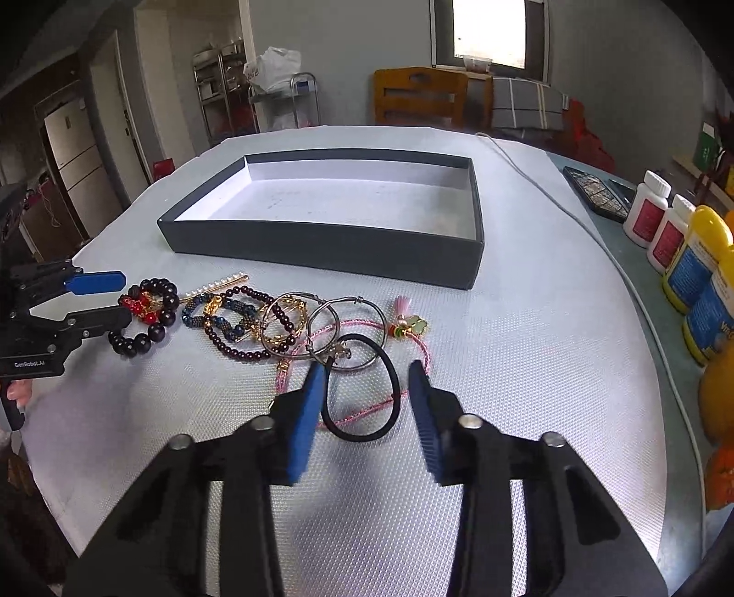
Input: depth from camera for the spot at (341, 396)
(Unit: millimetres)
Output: 141
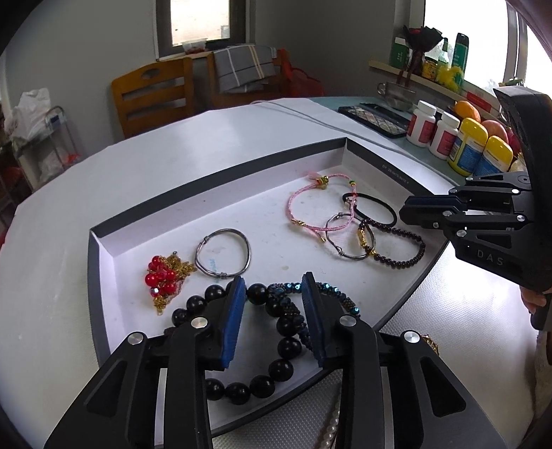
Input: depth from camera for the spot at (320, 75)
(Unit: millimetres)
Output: 958
